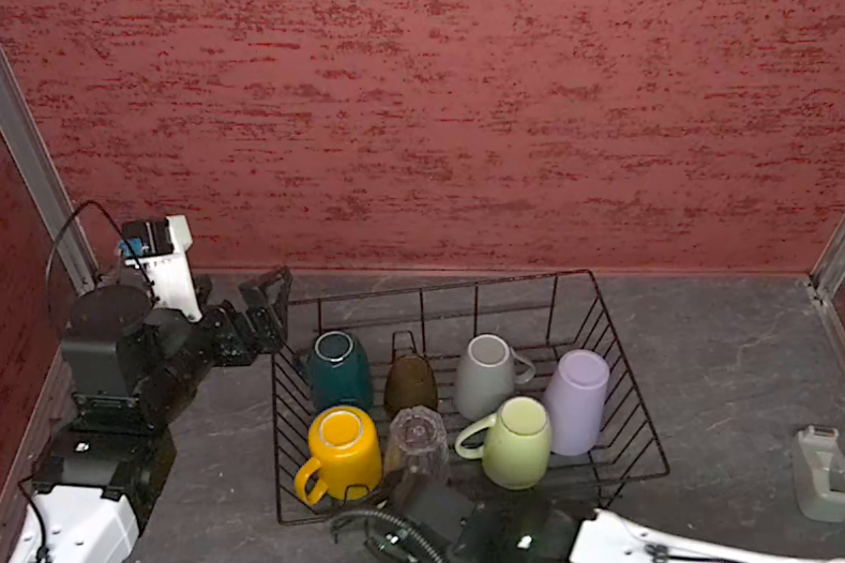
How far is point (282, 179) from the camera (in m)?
1.130
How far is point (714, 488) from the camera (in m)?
1.007
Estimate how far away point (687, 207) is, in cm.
117.5
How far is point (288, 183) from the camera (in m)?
1.135
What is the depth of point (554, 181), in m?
1.128
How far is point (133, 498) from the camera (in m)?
0.547
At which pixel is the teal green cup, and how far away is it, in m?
(337, 368), 0.951 m
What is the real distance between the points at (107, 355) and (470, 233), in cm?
75.7
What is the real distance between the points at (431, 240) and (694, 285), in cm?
42.9
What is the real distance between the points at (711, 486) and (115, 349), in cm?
77.3
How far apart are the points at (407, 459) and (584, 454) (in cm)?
24.4
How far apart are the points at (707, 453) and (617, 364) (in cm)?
18.2
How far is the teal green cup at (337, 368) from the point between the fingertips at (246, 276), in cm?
22.4
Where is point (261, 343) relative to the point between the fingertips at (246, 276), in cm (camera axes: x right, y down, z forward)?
2.8, 6.6, -6.5
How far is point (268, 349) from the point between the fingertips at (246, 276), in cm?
10.0
